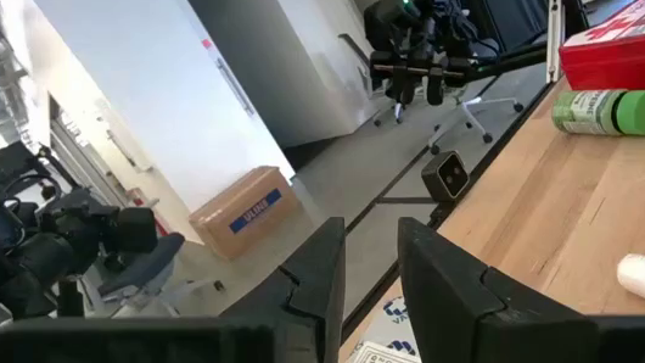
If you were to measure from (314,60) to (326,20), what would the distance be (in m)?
0.43

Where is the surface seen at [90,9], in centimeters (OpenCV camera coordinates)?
(-158.4, -118.0, 274.6)

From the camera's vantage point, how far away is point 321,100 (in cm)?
365.5

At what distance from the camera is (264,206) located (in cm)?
286.8

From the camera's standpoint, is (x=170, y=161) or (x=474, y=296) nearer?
(x=474, y=296)

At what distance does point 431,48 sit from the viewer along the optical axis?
757mm

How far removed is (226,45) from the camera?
12.786 feet

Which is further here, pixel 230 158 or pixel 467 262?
pixel 230 158

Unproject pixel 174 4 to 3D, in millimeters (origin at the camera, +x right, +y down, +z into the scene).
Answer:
(-1125, -1352, 3038)

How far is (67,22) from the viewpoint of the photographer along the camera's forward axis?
268.1 cm

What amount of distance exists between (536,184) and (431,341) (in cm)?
38.8

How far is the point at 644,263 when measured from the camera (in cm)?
24.0

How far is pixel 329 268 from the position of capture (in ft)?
0.25

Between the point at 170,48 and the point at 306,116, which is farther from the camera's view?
the point at 306,116

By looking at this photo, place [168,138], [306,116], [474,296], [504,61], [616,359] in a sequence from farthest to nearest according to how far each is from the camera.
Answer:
[306,116] → [168,138] → [504,61] → [474,296] → [616,359]

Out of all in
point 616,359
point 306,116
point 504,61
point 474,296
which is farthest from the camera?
point 306,116

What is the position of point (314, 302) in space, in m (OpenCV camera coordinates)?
(-0.001, 0.019, 0.064)

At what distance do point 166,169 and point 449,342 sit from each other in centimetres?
308.5

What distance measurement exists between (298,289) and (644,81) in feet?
1.65

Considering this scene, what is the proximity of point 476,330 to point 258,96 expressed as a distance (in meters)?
4.15

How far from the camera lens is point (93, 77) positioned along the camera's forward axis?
2.73 meters

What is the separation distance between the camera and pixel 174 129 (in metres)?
2.98

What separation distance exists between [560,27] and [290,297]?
0.73 metres
